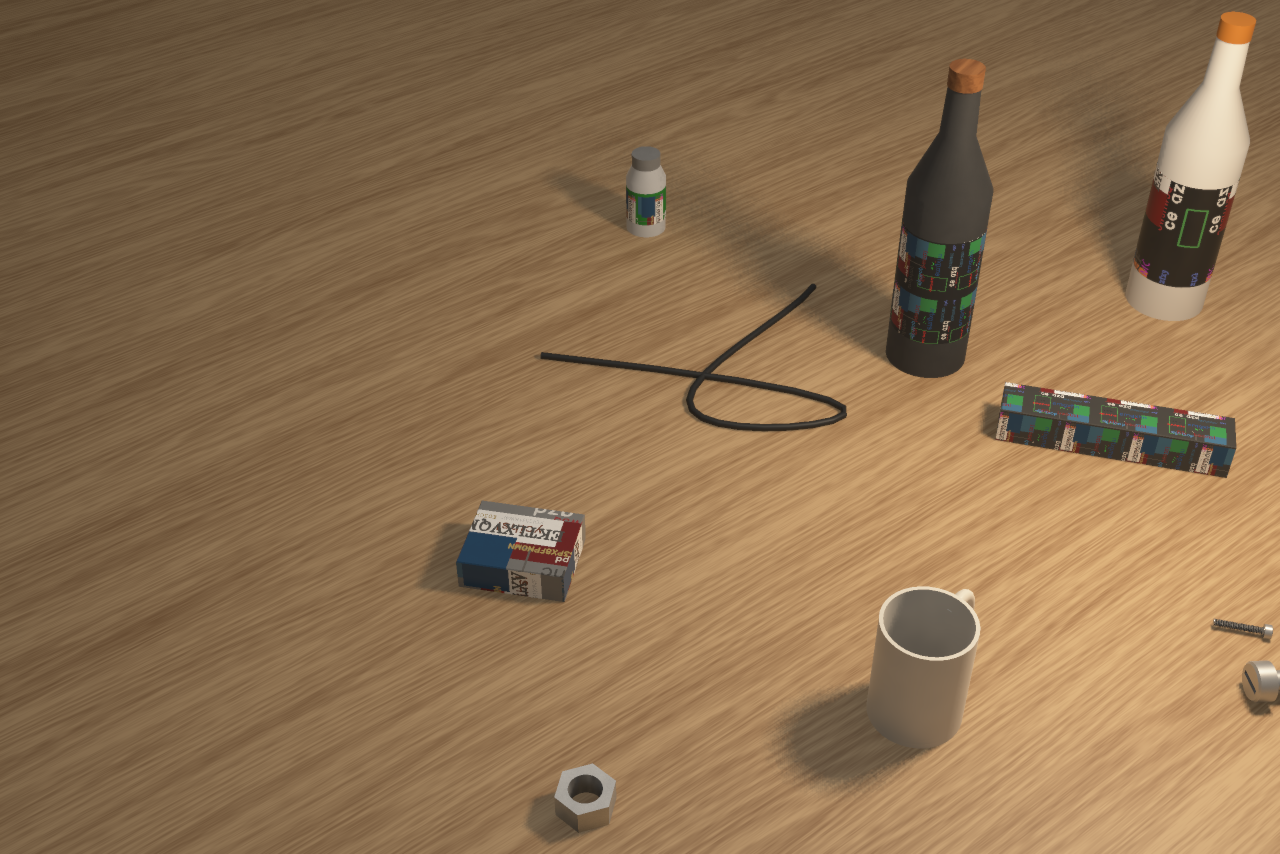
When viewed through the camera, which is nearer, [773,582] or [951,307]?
[773,582]

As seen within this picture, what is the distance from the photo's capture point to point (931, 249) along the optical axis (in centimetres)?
134.4

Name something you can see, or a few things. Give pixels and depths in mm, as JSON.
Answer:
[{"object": "bottle", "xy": [942, 238], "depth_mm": 1334}, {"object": "nut", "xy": [585, 784], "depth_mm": 1062}]

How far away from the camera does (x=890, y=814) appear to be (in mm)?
1053

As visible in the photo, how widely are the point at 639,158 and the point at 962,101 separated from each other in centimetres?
40.4

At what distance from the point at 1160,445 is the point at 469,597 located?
61.1 cm

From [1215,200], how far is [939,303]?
286 millimetres

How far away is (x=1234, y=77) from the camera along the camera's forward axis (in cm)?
135.9

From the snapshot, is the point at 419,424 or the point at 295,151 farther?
the point at 295,151

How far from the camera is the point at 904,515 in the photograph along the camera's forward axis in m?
1.29

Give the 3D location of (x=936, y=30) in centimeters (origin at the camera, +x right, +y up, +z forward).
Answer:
(39.3, 52.6, 200.9)

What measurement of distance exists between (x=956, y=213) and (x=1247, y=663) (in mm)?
445

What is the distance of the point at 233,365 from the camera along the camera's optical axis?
4.758 feet

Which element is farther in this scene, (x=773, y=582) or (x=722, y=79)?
(x=722, y=79)

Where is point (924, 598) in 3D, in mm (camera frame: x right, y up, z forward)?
(206, -124, 1094)

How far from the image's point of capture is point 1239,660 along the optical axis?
45.71 inches

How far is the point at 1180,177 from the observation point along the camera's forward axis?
55.52 inches

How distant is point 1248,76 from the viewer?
1906 millimetres
